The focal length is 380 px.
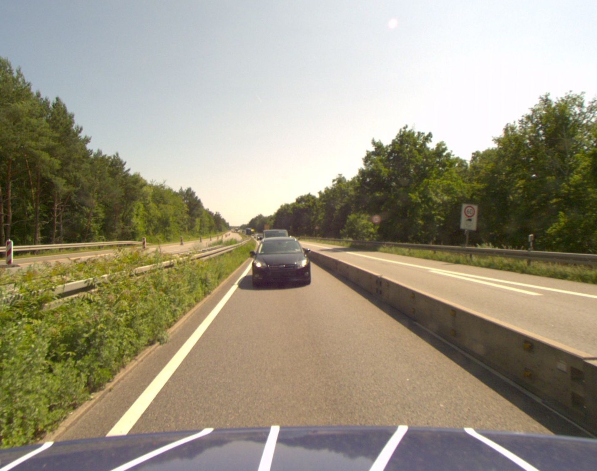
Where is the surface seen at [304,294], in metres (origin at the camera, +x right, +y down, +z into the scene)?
(0.12, 1.62, 10.28)

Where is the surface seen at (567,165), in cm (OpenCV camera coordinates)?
(2167, -565, 3226)

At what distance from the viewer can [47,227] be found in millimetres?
40056

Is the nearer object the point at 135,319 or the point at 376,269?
the point at 135,319

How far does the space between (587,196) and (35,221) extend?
4643cm

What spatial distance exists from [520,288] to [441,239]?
2948cm

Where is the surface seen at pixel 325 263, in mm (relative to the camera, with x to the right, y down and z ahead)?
(1181, 1322, 17963)

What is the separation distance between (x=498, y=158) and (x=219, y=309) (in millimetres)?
39914

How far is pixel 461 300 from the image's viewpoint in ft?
30.4

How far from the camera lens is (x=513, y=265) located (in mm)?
14556

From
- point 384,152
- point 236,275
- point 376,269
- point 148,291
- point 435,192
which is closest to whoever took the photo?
point 148,291

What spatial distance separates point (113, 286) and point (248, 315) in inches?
112

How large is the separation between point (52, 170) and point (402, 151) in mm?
31785

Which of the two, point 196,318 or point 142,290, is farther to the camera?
point 196,318

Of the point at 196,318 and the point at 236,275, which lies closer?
the point at 196,318

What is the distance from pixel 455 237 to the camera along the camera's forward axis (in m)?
38.7

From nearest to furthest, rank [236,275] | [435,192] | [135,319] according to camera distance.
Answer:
[135,319]
[236,275]
[435,192]

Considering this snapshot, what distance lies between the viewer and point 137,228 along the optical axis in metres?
55.9

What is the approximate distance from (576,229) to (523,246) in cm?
494

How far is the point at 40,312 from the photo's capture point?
367 centimetres

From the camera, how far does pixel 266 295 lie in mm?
10365

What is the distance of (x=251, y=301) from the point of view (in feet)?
31.0

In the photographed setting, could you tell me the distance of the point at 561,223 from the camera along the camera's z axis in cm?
2757
